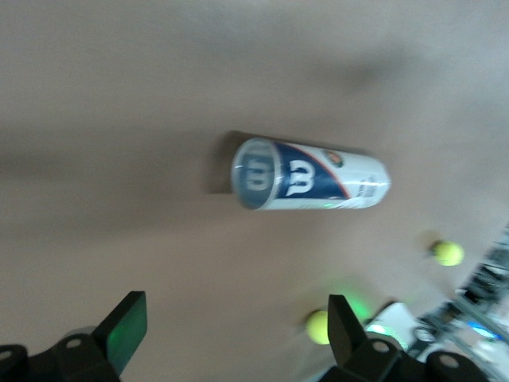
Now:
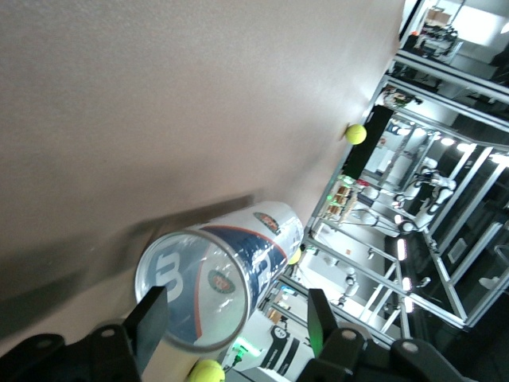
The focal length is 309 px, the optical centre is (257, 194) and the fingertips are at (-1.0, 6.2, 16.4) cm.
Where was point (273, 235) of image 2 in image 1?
[330, 165]
